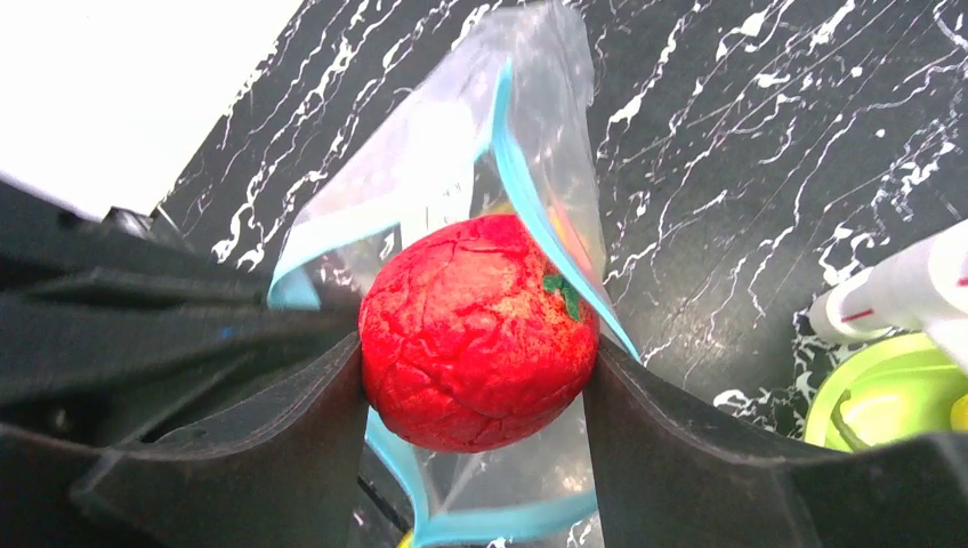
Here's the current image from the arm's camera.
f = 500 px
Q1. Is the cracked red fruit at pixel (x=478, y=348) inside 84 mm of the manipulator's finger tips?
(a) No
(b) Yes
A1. b

